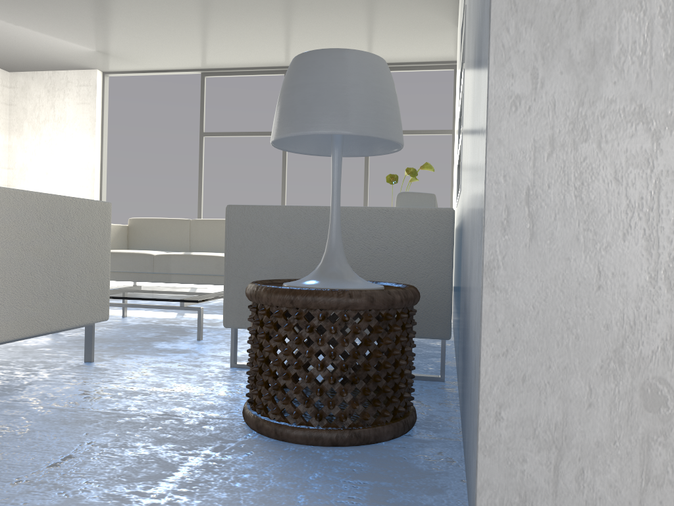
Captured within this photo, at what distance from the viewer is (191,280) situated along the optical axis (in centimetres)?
425

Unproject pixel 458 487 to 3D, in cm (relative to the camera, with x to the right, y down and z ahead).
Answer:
(23, 45, 111)

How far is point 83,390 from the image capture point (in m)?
1.75

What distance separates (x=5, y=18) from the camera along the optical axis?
5.44 meters

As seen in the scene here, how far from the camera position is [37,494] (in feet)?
3.38

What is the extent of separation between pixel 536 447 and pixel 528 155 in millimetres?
413

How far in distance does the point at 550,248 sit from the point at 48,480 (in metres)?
0.98

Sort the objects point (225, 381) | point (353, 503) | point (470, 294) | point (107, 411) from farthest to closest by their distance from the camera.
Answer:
1. point (225, 381)
2. point (107, 411)
3. point (470, 294)
4. point (353, 503)

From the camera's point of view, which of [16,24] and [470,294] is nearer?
[470,294]

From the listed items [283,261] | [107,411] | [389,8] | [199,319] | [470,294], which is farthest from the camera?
[389,8]

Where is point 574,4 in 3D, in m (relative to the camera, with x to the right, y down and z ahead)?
(0.33, -0.35, 0.82)

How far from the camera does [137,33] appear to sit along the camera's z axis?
5.76 m

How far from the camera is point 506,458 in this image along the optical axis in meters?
0.84

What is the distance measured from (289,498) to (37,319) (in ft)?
3.72

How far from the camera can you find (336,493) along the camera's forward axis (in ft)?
3.51

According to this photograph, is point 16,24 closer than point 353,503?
No

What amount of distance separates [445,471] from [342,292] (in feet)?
1.41

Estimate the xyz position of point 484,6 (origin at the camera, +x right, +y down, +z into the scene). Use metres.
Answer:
(0.25, -0.42, 0.99)

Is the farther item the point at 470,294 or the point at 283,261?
the point at 283,261

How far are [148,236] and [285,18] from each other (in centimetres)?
230

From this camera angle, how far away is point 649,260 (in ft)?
2.63

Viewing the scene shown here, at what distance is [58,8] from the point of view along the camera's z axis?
519 centimetres

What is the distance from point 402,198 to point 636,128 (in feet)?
4.12
